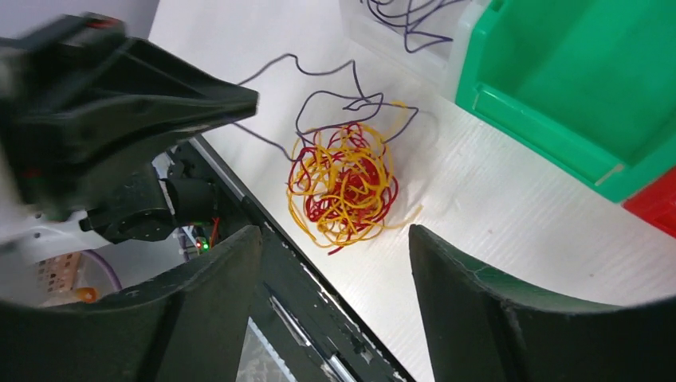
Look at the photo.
**left or right of the gripper, the green bin at (x=574, y=79)?**
It's right for the green bin at (x=574, y=79).

**Still short of the green bin at (x=574, y=79) after the jaws advance 5.5 cm straight ahead?**
Yes.

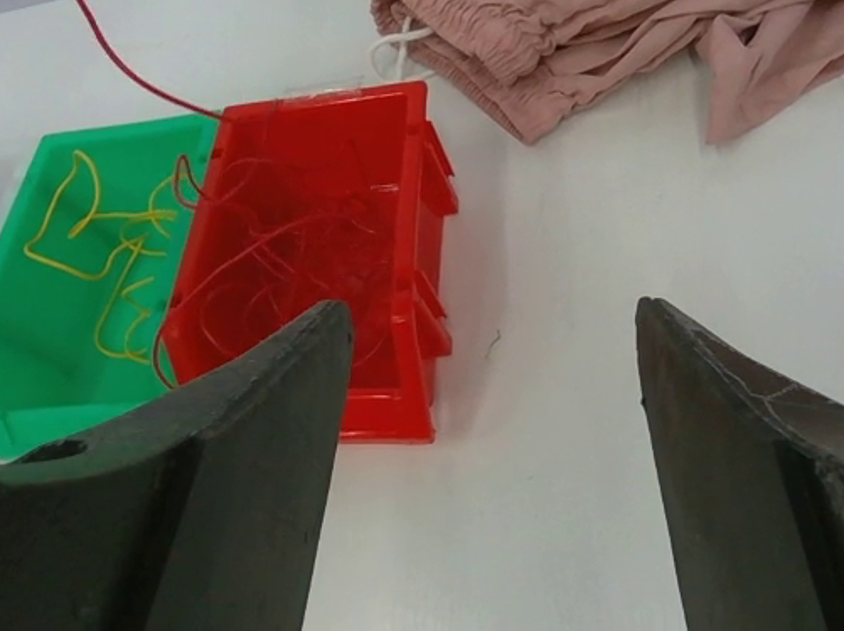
**left or right of the gripper, the red bin at (x=413, y=160)?**
It's left for the red bin at (x=413, y=160).

**Still short of the red bin at (x=413, y=160) after the jaws advance 12 cm straight ahead?**
Yes.

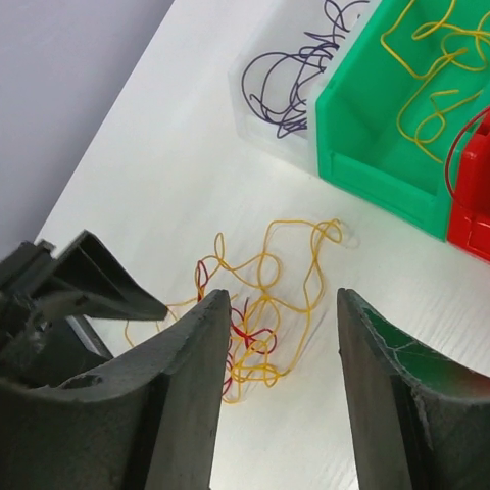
**left or right of the gripper, the green bin at (x=366, y=174)?**
It's right for the green bin at (x=366, y=174).

**Still short of the green bin at (x=366, y=174) after the jaws advance 20 cm straight ahead?**
No.

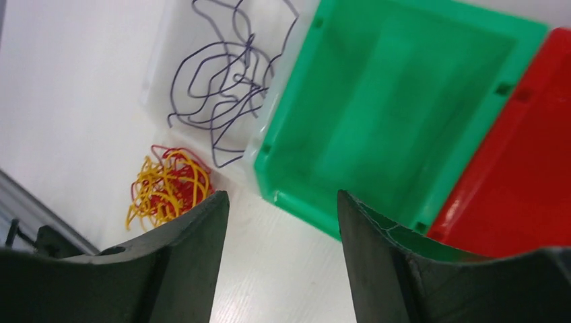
**left or right of the gripper, the green bin at (x=391, y=114)?**
It's right for the green bin at (x=391, y=114).

**Still short of the green bin at (x=391, y=114) after the jaws advance 5 cm straight ahead?**
Yes.

